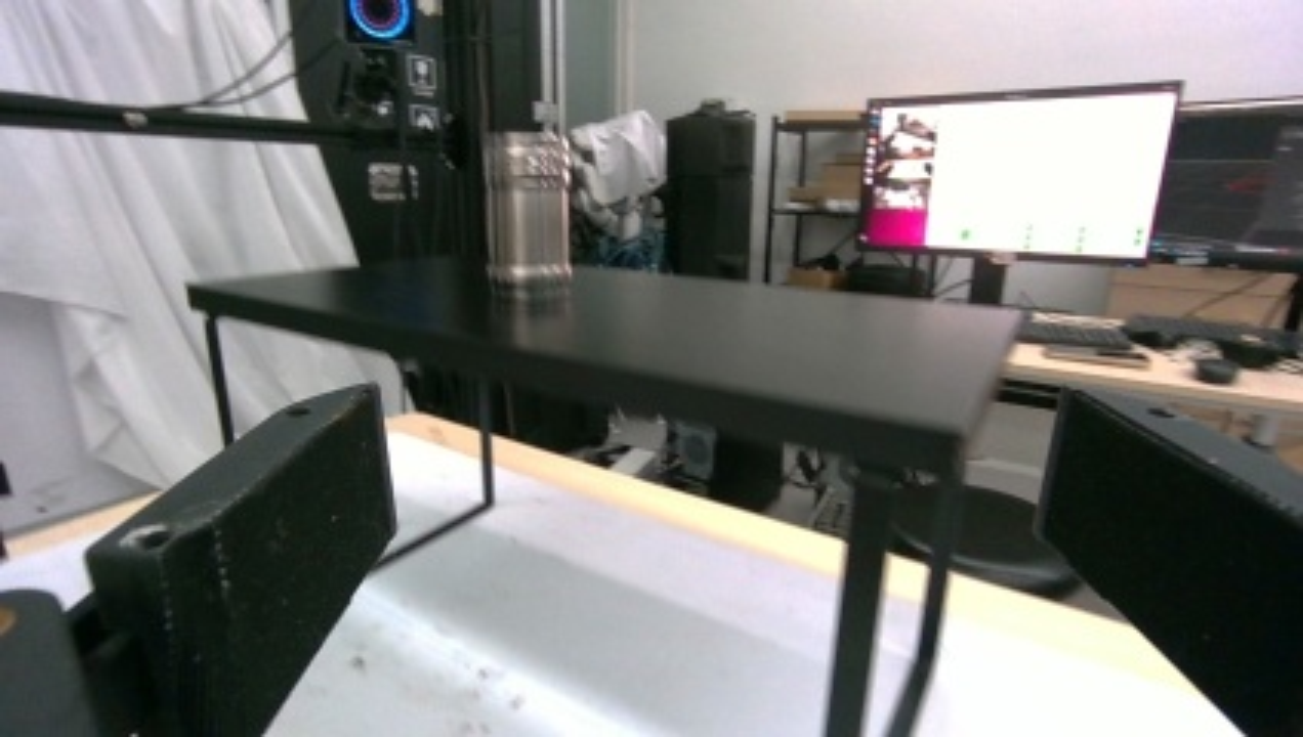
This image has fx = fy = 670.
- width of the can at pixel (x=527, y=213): 3.9 centimetres
